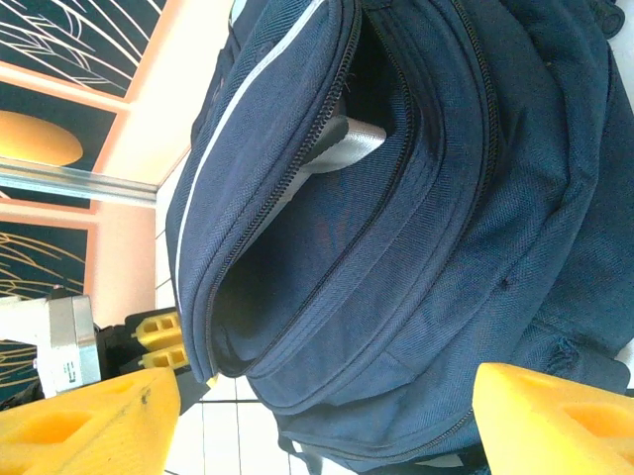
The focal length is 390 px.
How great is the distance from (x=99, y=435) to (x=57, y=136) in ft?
2.434

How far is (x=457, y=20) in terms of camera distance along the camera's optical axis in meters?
0.145

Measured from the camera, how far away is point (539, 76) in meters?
0.139

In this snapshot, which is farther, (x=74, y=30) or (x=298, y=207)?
(x=74, y=30)

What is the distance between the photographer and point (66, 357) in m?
0.217

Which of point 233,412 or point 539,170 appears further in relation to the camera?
point 233,412

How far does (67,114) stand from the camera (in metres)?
0.604

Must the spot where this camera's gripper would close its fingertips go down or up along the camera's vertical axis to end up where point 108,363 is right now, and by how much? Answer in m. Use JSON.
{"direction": "down", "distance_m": 0.050}

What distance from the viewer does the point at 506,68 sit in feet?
0.466

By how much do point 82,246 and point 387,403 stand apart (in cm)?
74.9

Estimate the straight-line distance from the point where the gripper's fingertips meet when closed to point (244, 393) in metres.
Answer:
0.382

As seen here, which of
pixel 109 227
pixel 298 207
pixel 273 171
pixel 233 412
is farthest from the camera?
pixel 109 227

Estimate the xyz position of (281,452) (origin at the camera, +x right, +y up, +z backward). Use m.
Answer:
(-0.033, -0.203, -0.373)

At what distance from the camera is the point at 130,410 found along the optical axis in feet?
0.236

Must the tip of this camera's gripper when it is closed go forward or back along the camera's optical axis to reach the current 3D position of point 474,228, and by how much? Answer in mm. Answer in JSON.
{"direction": "forward", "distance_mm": 54}

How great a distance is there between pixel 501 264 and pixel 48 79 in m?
0.631

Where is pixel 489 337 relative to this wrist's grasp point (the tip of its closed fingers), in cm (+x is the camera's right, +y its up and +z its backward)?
(6.5, -0.3, -5.9)

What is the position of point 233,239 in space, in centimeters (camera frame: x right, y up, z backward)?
(-2.9, 0.1, -13.4)

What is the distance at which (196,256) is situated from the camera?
0.144 metres

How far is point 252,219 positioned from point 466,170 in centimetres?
7.8

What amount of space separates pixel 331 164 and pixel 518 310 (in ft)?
0.316

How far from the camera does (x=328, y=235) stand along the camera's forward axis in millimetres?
180

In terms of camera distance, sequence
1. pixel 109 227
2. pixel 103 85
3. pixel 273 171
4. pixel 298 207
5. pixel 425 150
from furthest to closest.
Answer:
pixel 109 227 > pixel 103 85 > pixel 298 207 > pixel 425 150 > pixel 273 171

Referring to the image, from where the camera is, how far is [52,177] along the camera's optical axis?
73.6 cm

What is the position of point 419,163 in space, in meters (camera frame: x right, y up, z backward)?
(0.038, 0.029, -0.146)

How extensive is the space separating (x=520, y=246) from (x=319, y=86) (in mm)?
90

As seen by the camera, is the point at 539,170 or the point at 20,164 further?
the point at 20,164
